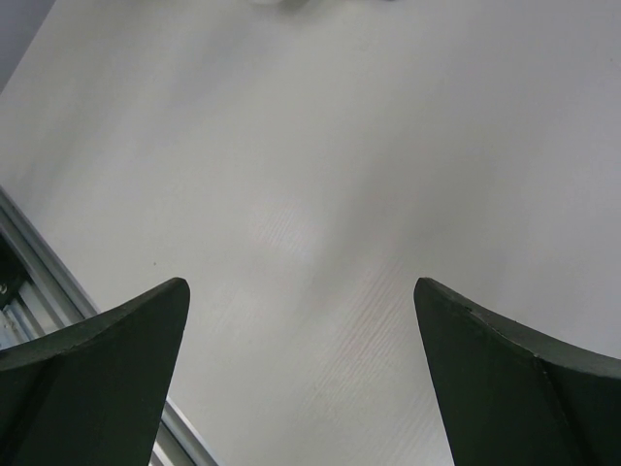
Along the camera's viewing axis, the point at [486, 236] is 30 centimeters out.
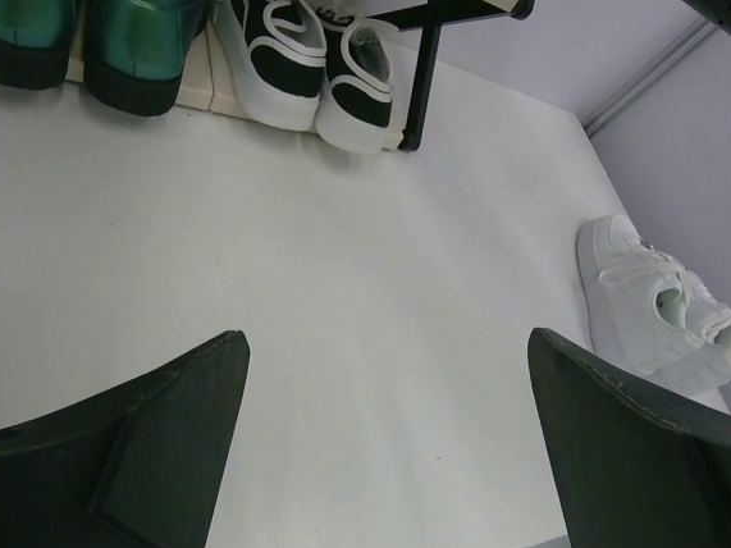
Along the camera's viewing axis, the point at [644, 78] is 94 centimeters out.
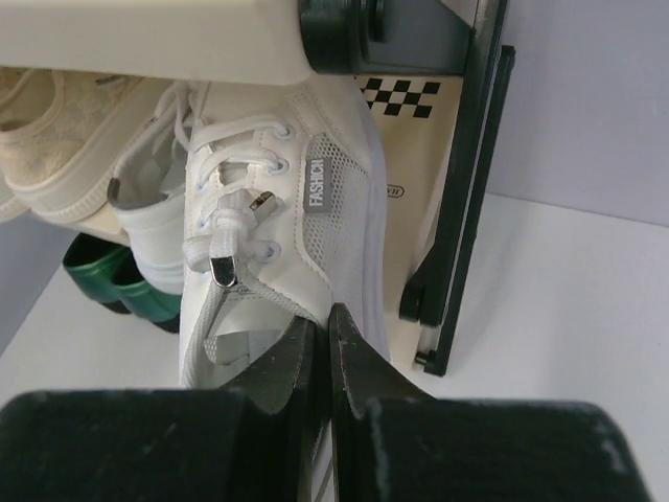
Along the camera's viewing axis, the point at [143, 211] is 23 centimeters out.
